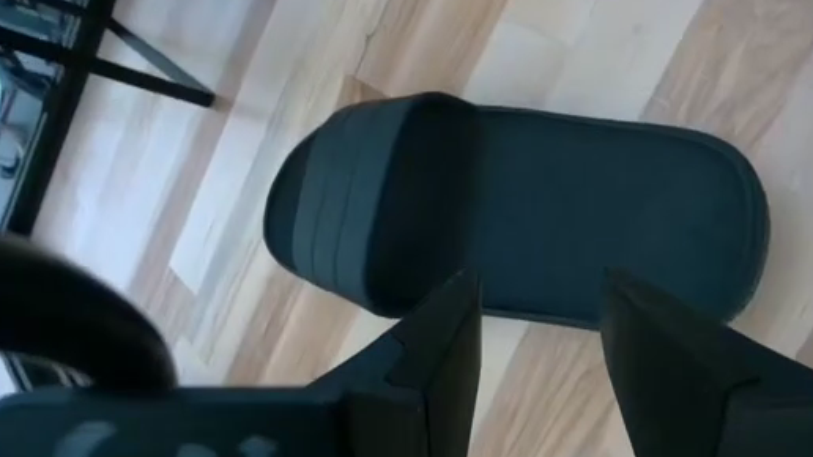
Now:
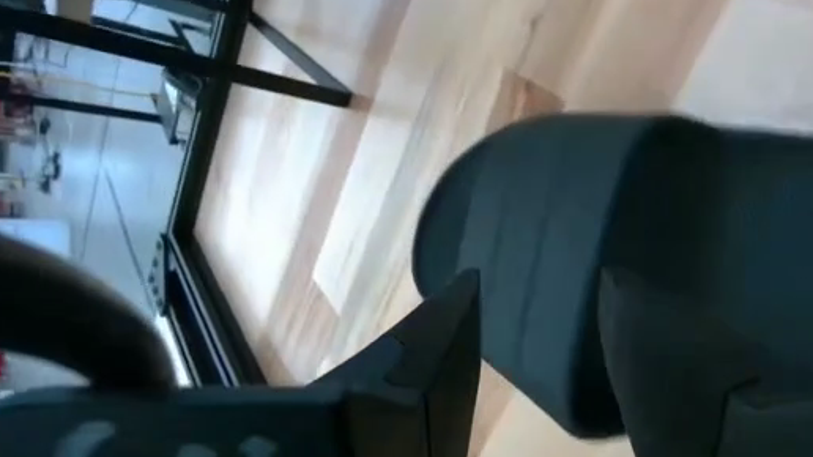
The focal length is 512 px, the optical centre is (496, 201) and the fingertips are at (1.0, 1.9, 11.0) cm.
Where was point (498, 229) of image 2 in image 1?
[323, 191]
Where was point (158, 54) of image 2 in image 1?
[1, 34]
